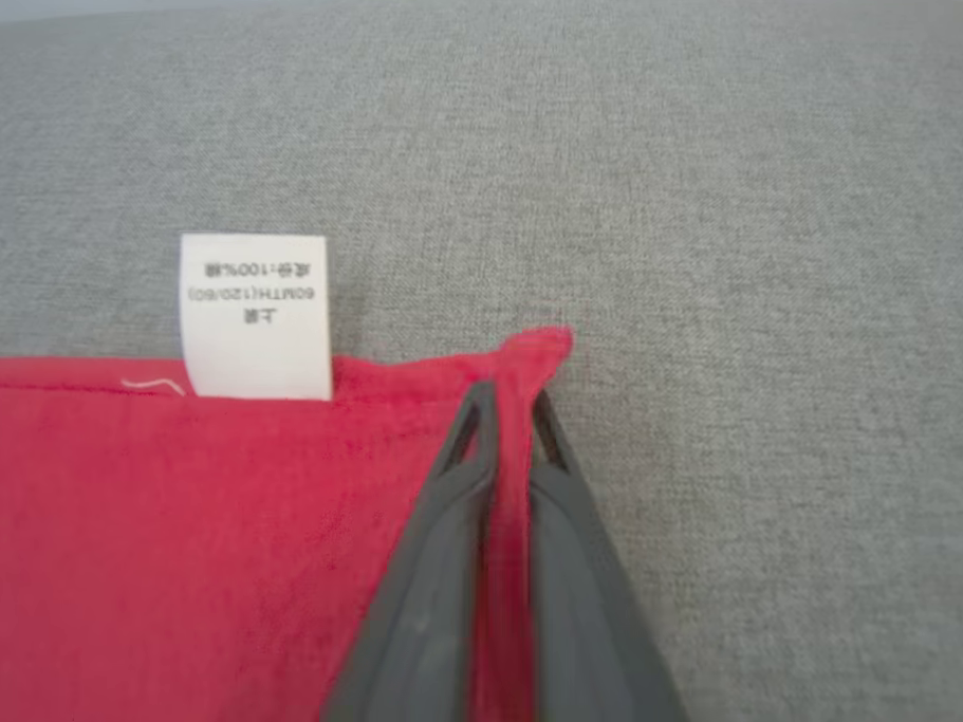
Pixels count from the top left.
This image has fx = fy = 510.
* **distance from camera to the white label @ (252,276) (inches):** 3.7
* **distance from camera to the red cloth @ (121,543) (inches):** 3.7
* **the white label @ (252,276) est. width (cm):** 2.6
